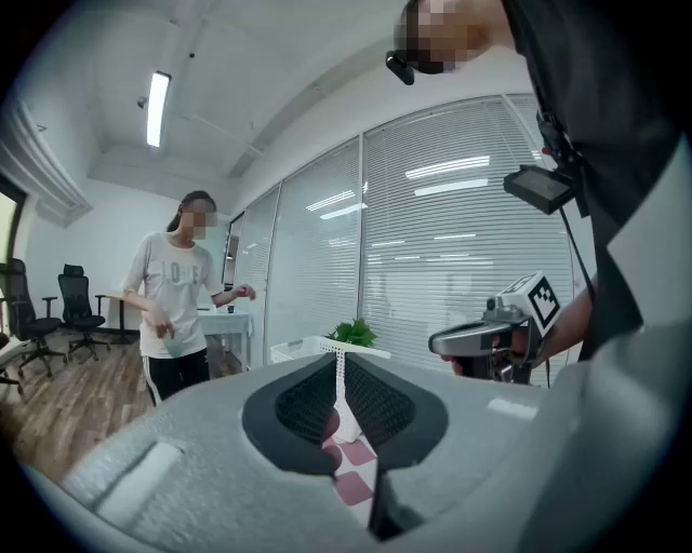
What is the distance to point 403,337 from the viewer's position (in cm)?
77.8

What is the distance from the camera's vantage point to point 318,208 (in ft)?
4.249

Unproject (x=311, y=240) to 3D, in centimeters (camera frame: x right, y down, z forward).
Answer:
(-26.0, -27.4, 128.6)

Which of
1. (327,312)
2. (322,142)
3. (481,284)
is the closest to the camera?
(481,284)

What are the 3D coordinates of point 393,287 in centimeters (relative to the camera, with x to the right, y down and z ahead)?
(26.0, 7.3, 85.0)

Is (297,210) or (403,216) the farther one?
(297,210)

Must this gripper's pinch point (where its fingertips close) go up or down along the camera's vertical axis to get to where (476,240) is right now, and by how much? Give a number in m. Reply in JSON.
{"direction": "up", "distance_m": 0.211}

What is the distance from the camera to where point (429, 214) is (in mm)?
776

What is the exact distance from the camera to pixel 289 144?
6.174 feet

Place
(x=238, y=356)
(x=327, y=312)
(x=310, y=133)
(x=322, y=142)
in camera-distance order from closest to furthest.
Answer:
(x=327, y=312)
(x=322, y=142)
(x=310, y=133)
(x=238, y=356)

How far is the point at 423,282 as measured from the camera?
76.2cm

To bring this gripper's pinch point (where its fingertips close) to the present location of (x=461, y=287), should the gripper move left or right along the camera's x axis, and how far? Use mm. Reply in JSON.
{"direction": "right", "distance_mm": 527}

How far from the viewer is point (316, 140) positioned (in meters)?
1.498

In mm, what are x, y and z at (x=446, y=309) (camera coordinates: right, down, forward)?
(474, 165, 682)

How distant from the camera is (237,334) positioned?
76.48 inches

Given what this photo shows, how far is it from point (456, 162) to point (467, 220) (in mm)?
368

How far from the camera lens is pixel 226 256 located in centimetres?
293.2

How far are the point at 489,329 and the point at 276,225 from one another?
6.214 feet

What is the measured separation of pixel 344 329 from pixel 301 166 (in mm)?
1691

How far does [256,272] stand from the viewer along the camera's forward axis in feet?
5.950

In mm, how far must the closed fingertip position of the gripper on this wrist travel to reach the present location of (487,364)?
216

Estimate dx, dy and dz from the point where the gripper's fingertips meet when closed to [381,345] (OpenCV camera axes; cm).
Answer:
(19.2, 33.4, 72.7)

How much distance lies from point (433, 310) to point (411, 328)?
5.58 inches

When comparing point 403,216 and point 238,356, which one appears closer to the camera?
point 403,216

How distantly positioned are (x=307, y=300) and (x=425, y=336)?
2.784 feet

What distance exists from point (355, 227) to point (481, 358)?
3.180 ft

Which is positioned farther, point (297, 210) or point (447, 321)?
point (297, 210)
